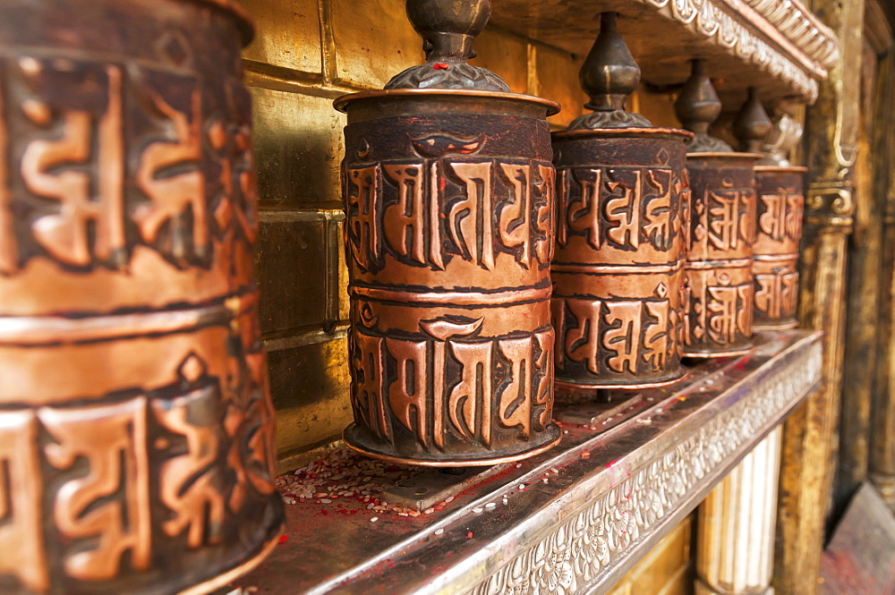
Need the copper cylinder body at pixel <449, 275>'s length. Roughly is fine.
24 centimeters

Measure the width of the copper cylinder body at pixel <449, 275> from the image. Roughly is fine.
13 centimeters

